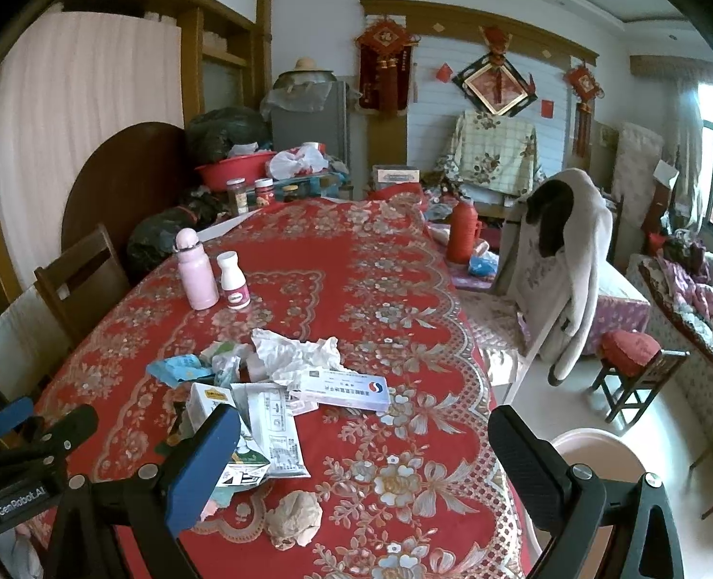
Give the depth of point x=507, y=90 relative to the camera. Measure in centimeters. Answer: 215 centimetres
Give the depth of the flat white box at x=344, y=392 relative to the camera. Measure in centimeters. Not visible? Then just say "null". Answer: 33 centimetres
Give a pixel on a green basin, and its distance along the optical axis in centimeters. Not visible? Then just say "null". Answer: null
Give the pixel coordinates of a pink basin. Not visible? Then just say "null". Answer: x=597, y=456
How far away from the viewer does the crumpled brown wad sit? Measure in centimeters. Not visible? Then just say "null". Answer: 20 centimetres
